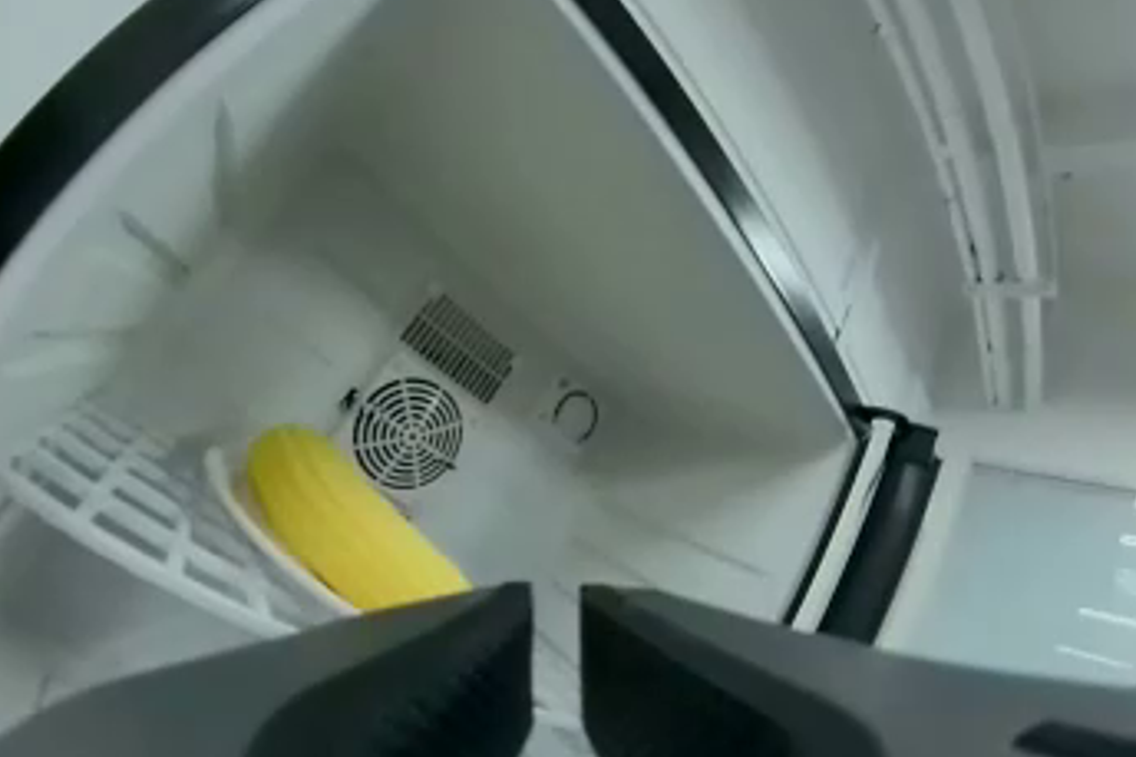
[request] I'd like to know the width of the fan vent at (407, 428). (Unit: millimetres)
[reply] 79 millimeters.
